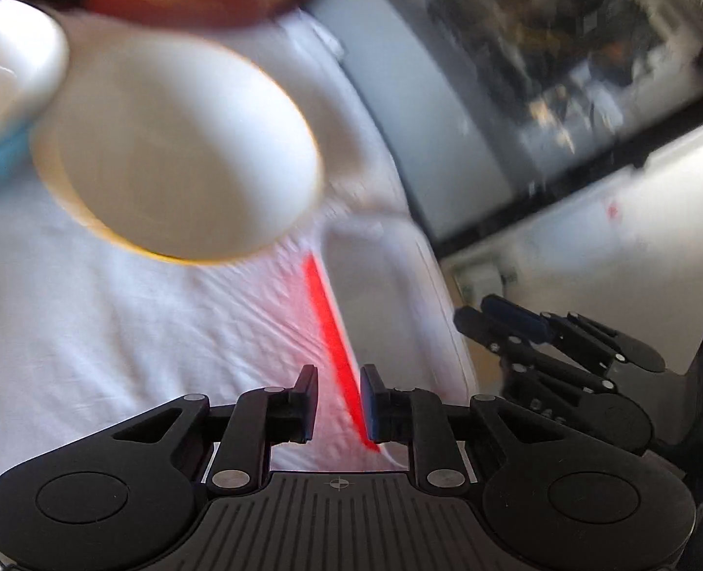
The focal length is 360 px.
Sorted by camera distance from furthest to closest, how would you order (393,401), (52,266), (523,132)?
(523,132)
(52,266)
(393,401)

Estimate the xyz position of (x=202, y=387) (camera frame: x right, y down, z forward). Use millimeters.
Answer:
(-83, 57, 187)

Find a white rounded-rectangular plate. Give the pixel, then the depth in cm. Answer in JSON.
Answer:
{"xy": [386, 295], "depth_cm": 30.9}

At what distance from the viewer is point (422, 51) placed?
0.28 meters

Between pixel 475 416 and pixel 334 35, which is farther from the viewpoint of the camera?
pixel 334 35

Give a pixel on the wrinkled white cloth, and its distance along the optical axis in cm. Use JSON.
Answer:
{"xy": [93, 329], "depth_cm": 15.6}

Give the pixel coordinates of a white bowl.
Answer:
[176, 154]

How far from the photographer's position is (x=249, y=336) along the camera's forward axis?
21.7 cm

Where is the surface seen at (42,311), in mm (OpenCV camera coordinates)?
(-160, 13, 138)

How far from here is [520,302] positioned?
0.47 m

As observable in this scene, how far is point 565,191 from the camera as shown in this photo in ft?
0.74

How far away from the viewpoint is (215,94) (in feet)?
0.67

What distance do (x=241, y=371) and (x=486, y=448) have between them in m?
0.16

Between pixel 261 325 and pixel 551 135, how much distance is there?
0.824 feet

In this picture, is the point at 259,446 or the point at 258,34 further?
the point at 258,34

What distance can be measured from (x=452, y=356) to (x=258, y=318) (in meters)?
0.19

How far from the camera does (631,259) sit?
35.7 cm

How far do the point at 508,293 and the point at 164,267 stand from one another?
0.44 metres

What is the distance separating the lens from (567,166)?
0.727 ft

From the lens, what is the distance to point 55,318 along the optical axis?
14.2 centimetres
